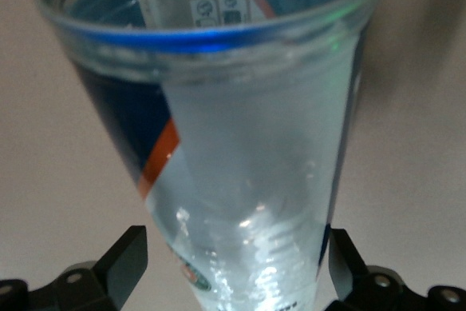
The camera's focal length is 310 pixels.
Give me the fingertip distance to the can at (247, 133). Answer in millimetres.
97 millimetres
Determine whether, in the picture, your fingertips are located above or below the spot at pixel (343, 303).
above
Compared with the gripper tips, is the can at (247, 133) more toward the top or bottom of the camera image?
top
